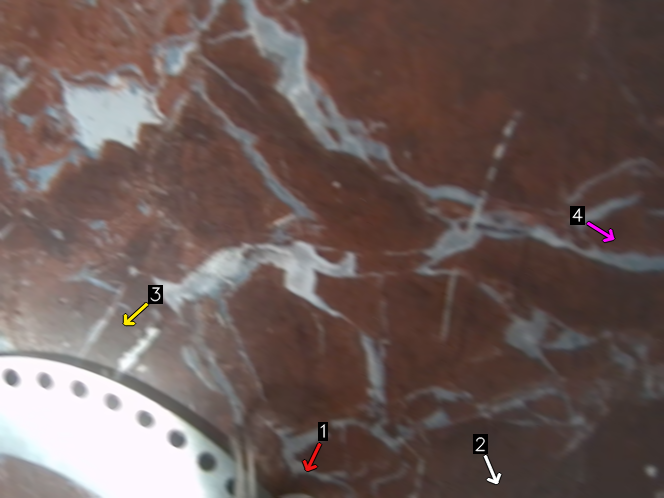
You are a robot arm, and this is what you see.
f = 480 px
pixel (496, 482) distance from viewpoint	11.1 centimetres
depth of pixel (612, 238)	10.7 centimetres
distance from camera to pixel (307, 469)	10.8 centimetres
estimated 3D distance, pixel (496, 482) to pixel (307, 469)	4.0 centimetres
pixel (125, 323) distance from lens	10.1 centimetres
